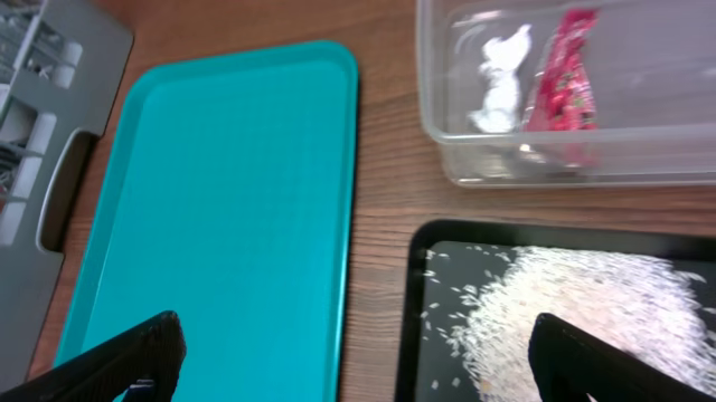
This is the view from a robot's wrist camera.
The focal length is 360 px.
<question>How far does the teal tray at pixel <217, 246> sit to either side of the jaws in m? Number only. Use signs: + is right.</question>
<answer>-0.142</answer>
<question>How much further along its pointing direction must the tool tip go to reach the level of the black tray at pixel <689, 250> in m? Number only.</question>
<answer>0.148</answer>
<question>Along the line the hand is pointing, how far ahead of the fingertips does the teal tray at pixel <217, 246> lie in m? Number only.</question>
<answer>0.244</answer>
<question>I need to center on the black tray at pixel <689, 250>. Shift left or right?</question>
<answer>right</answer>
